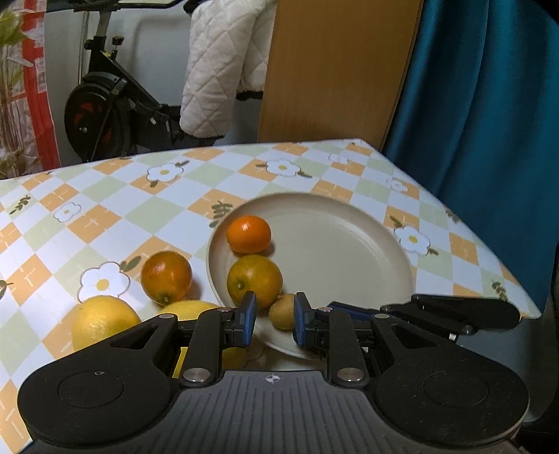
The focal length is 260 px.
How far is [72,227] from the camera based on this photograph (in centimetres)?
24.8

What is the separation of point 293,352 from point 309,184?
0.853 feet

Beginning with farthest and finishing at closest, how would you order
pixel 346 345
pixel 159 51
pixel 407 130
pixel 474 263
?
pixel 159 51 → pixel 407 130 → pixel 474 263 → pixel 346 345

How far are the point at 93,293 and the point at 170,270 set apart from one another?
3.61 inches

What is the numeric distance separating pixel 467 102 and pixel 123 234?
62.9cm

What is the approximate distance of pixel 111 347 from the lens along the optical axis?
0.07 meters

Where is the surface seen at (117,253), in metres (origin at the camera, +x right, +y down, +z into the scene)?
(-0.160, 0.018, 0.234)

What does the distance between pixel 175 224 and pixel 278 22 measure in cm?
48.3

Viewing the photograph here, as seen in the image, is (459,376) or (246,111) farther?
(246,111)

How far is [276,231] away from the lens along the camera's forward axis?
0.28 metres

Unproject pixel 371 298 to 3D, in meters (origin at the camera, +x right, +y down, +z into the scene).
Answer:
(0.092, 0.058, 0.229)

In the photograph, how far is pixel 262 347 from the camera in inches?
7.47

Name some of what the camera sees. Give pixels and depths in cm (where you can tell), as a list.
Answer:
- orange mandarin [249,234]: 23.3 cm
- blue curtain [489,122]
- beige plate [349,244]: 27.4 cm
- yellow-orange citrus [254,281]: 18.6 cm
- small tan fruit [283,311]: 17.9 cm

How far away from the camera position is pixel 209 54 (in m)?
0.58

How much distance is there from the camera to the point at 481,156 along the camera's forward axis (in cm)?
36.9

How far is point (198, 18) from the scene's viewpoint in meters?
0.57

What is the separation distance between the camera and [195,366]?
0.06m
